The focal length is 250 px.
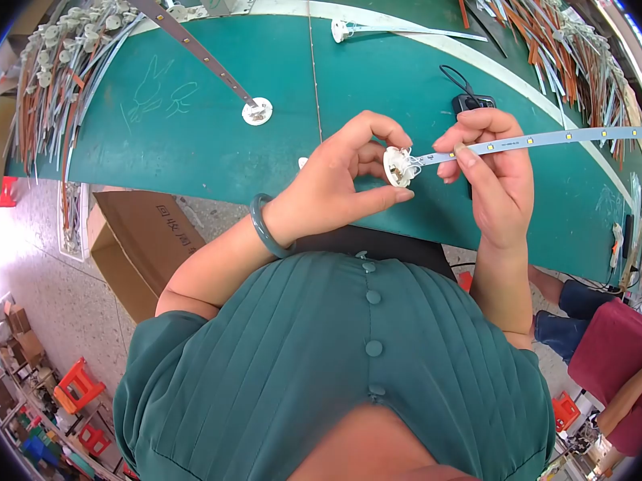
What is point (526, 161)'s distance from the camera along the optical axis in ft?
0.42

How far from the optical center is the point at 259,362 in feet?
0.50

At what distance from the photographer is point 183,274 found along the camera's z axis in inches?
10.42

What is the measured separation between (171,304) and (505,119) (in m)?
0.37

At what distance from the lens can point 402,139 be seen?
18.0cm

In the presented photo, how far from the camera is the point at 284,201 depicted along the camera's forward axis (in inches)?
8.24

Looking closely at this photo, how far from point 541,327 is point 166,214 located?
1622 mm

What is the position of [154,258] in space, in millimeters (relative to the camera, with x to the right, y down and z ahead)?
(-530, 58, 654)

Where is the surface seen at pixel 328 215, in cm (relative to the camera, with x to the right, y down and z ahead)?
(0.6, -2.0, 19.7)

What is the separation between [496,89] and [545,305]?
1.64 metres

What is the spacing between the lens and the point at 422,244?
1.112ft

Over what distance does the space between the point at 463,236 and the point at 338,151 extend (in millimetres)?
242

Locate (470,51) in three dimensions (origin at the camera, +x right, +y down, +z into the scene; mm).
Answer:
(240, -306, 253)

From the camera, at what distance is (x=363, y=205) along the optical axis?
19.8 cm

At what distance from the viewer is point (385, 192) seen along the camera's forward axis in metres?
0.20

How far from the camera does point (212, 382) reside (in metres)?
0.14

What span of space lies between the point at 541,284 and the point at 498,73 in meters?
1.20

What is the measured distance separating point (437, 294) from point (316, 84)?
280 millimetres
